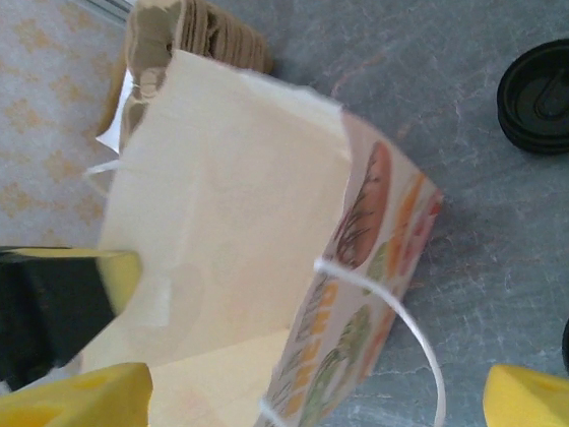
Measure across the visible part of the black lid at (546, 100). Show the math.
Physical span ≈ 9.0 cm
Opposite edges: (535, 152), (559, 40)
Span in the image = √((559 - 535)² + (152 - 40)²) = 115 px
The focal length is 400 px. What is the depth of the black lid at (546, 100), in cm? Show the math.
Depth = focal length · physical span / span in the image = 400 · 9.0 / 115 = 31.3 cm
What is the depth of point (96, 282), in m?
0.208
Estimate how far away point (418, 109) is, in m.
0.433
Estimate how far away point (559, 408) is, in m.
0.069
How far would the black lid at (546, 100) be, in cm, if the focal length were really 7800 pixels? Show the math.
Depth = focal length · physical span / span in the image = 7800 · 9.0 / 115 = 610.4 cm
